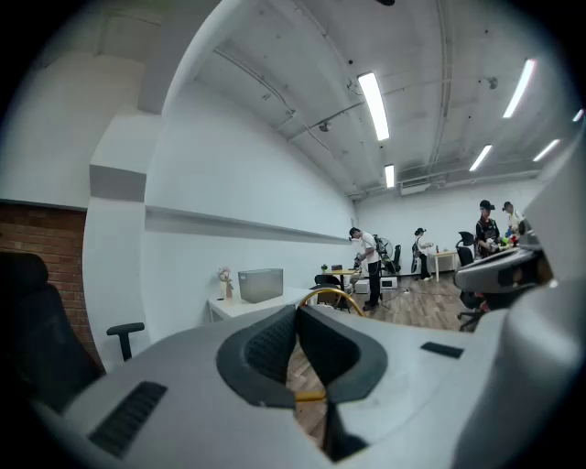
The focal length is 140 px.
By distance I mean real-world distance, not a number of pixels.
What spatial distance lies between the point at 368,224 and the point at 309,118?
14.890 ft

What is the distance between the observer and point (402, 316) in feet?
5.50

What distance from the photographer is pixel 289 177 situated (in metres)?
2.06

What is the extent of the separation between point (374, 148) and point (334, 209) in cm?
180.9

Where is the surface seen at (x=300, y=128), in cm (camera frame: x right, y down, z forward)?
(10.6, -176.5, 196.4)

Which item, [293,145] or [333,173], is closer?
[293,145]

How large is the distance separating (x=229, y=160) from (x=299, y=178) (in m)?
1.32

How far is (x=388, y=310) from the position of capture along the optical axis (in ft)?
6.57

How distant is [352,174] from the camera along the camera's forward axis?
3.82m

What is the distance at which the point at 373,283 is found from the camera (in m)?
2.29

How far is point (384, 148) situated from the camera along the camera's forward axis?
8.849ft

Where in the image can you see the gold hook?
(336, 295)

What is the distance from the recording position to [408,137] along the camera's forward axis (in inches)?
87.69

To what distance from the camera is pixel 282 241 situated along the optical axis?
1.94 meters

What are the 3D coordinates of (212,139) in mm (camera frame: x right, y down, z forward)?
(-817, -954, 1103)

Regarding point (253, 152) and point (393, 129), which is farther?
point (393, 129)

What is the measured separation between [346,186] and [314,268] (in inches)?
119.31

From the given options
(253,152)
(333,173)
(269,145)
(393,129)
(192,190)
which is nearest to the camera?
(192,190)
